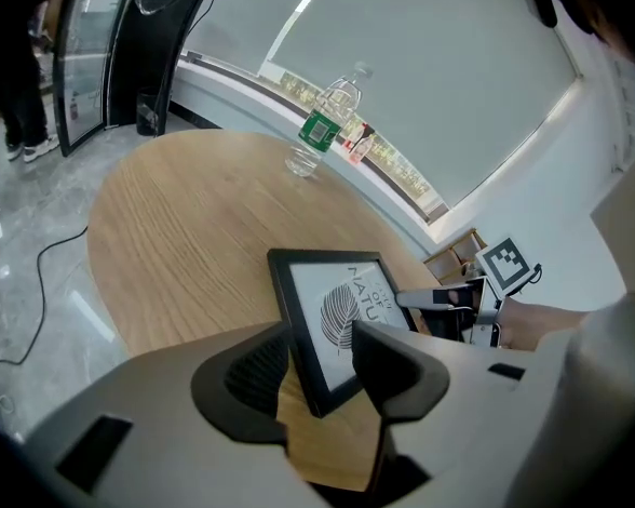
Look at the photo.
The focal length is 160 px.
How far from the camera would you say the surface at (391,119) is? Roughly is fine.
It's roughly 84 centimeters from the lens.

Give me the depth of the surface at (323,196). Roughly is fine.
Maybe 32 centimeters.

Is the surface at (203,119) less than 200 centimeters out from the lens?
yes

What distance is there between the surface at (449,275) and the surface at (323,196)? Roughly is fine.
It comes to 154 centimeters.

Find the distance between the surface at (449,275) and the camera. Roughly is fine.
Roughly 124 centimeters from the viewpoint.

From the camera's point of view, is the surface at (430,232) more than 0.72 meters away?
yes

